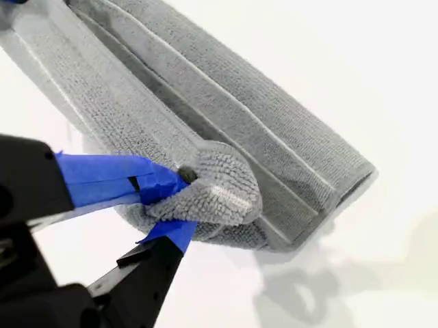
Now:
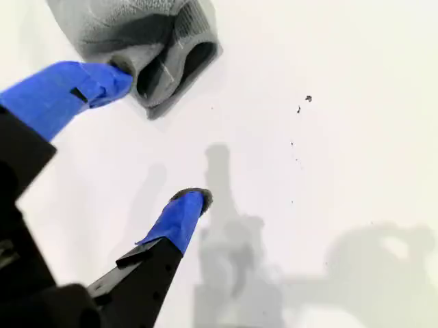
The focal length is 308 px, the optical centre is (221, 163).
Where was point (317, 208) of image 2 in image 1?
out of view
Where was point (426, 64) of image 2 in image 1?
out of view
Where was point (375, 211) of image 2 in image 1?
out of view
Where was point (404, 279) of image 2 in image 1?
out of view
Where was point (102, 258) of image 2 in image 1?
out of view
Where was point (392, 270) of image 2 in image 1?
out of view
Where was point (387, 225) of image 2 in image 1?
out of view
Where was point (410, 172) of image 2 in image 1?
out of view
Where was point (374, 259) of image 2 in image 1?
out of view
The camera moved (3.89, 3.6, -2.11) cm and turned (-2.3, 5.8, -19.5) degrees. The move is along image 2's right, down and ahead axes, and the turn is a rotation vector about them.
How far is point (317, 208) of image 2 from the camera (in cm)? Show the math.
Same point in image 1: out of view, so can't triangulate
Depth by eye ≈ 18.5 cm
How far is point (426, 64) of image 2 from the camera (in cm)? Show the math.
Same point in image 1: out of view, so can't triangulate
Depth by eye ≈ 15.5 cm
